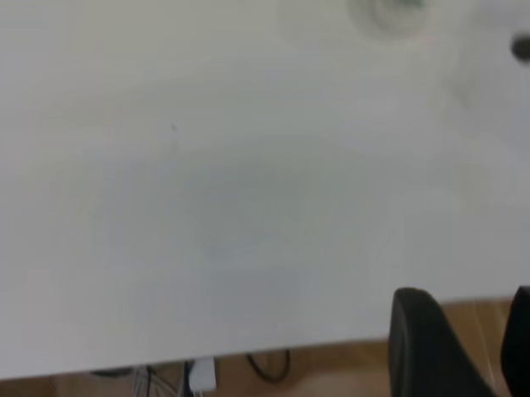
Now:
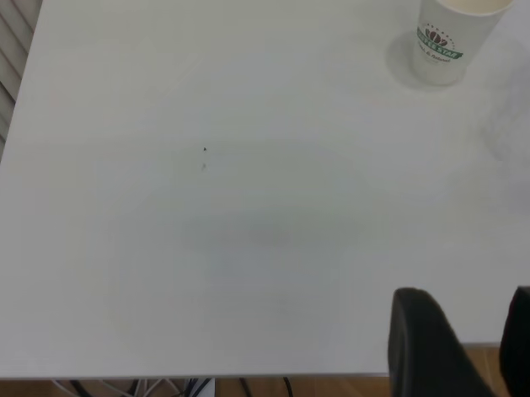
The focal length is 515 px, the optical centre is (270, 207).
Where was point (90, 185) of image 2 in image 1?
[58, 175]
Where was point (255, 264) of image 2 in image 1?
[236, 239]
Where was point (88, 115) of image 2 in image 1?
[46, 100]
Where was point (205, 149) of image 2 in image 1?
[171, 125]
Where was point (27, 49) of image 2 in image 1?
out of view
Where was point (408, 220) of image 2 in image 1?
[382, 179]
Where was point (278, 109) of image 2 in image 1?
[242, 75]
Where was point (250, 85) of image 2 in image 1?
[211, 51]
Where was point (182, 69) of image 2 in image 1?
[137, 40]
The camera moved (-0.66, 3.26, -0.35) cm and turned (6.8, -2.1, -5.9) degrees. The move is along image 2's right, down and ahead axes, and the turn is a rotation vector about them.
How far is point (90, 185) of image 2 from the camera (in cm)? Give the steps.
In image 1: (58, 175)
Lens distortion: small
Corrected for the turn = (58, 175) rotated by (-6.8, 2.1, 5.9) degrees = (81, 216)
Disparity in y = 216 − 185 = 31 px
Pixels from centre = 216 − 207 = 9 px
Depth = (focal length × move down − pixels from centre × move ahead) ÷ disparity = (515 × 3.26 − 9 × (-0.35)) ÷ 31 = (1678.9 − (-3.15)) ÷ 31 = 1682.05 ÷ 31 = 54.3 cm
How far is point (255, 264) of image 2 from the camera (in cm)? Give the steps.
In image 1: (236, 239)
Lens distortion: small
Corrected for the turn = (236, 239) rotated by (-6.8, 2.1, 5.9) degrees = (248, 298)
Disparity in y = 298 − 264 = 34 px
Pixels from centre = 298 − 207 = 91 px
Depth = (focal length × move down − pixels from centre × move ahead) ÷ disparity = (515 × 3.26 − 91 × (-0.35)) ÷ 34 = (1678.9 − (-31.85)) ÷ 34 = 1710.75 ÷ 34 = 50.3 cm
